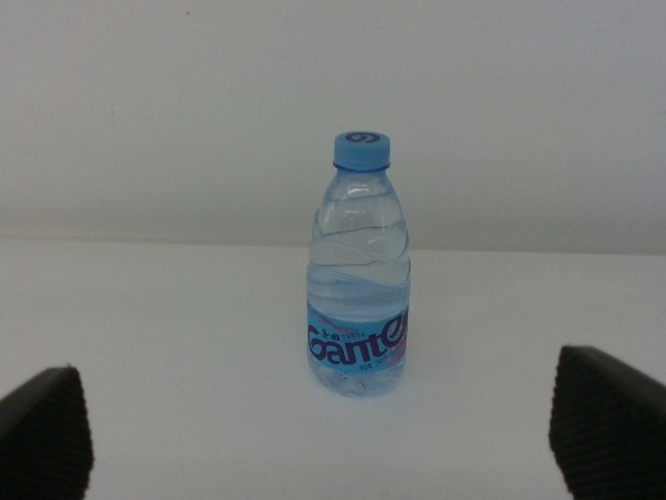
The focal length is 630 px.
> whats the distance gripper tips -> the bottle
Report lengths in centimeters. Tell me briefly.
Right now, the bottle is 23.3 cm from the gripper tips.
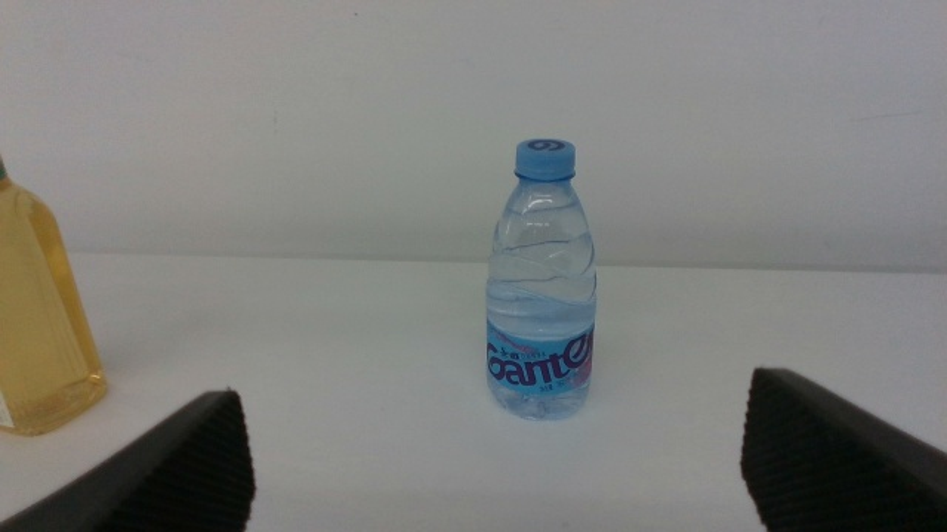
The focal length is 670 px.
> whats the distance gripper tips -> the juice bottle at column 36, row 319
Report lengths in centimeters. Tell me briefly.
Right now, the juice bottle at column 36, row 319 is 36.0 cm from the gripper tips.
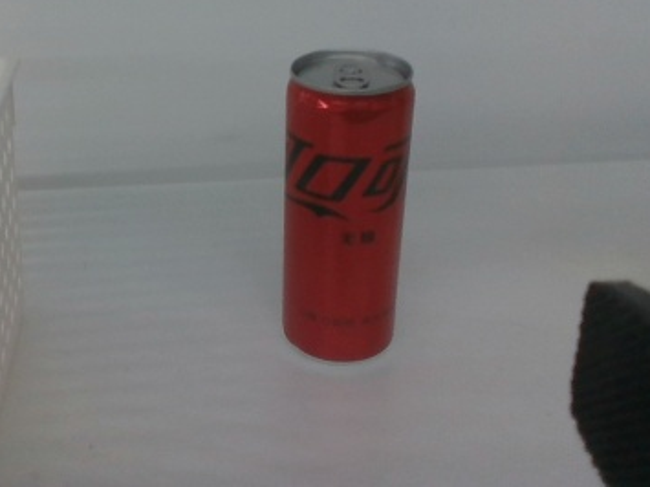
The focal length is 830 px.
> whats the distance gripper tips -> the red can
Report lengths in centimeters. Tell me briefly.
Right now, the red can is 24.1 cm from the gripper tips.
